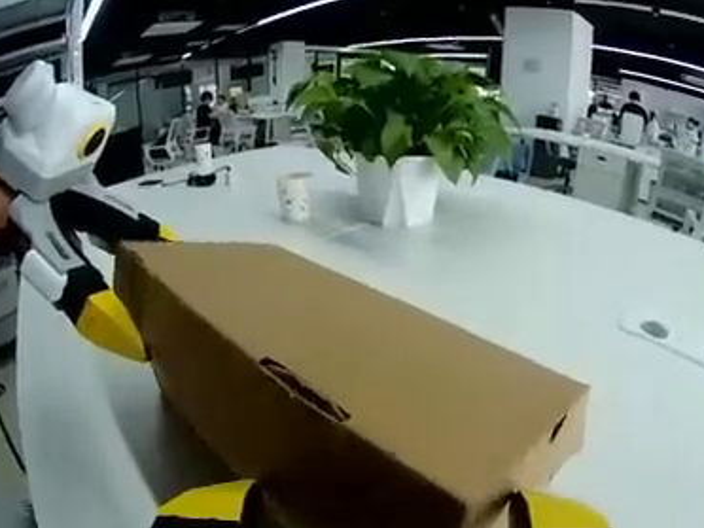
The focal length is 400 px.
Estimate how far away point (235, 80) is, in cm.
568.8
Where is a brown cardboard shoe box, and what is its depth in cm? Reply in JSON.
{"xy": [388, 430], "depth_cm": 10.4}
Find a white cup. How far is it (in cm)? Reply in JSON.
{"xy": [292, 186], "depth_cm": 69.3}
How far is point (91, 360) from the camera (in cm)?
34.6
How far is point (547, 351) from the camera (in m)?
0.38
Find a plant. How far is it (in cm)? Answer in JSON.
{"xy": [400, 105], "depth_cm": 55.7}
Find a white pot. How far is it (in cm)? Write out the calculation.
Position in the image: (396, 193)
Endpoints: (357, 190), (439, 192)
Size in pixels = √((439 − 357)² + (192 − 190)²) = 82 px
True size ≈ 14.4 cm
Distance = focal length × true size ÷ size in pixels = 400 × 14.4 ÷ 82 = 70.2 cm
